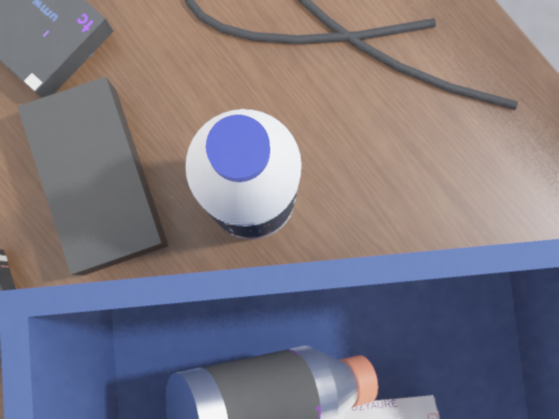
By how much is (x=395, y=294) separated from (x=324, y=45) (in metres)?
0.184

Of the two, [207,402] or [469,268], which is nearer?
[469,268]

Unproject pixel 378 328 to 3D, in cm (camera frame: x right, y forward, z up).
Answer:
(6.8, 49.4, -8.1)

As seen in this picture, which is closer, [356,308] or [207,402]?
[207,402]

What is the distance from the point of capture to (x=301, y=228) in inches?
19.89

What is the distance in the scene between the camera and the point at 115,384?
48.7 cm

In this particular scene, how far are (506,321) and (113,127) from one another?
0.296 m

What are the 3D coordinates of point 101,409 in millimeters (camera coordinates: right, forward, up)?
(-109, 445, -123)

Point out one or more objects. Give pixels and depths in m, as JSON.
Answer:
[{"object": "bottle", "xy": [245, 172], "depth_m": 0.332}]

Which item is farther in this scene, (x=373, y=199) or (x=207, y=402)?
(x=373, y=199)

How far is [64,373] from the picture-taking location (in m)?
0.376

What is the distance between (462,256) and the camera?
333 millimetres

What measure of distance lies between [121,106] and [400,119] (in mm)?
197

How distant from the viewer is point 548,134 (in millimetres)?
513

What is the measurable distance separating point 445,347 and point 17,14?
0.370 m

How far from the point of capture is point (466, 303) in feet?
1.629

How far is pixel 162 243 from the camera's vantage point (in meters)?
0.477

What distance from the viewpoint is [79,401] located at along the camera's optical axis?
1.306 ft
